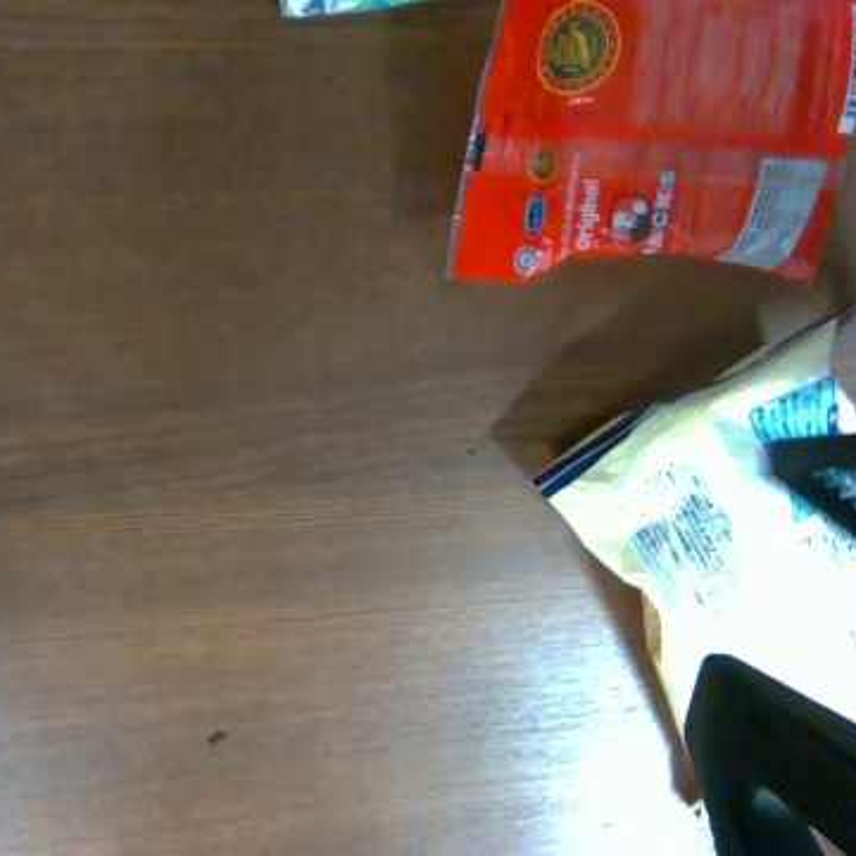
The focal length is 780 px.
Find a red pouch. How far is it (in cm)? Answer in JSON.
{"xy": [664, 122], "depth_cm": 26.6}
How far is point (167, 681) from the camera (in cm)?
33.8
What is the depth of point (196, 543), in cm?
32.5
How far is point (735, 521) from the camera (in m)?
0.324
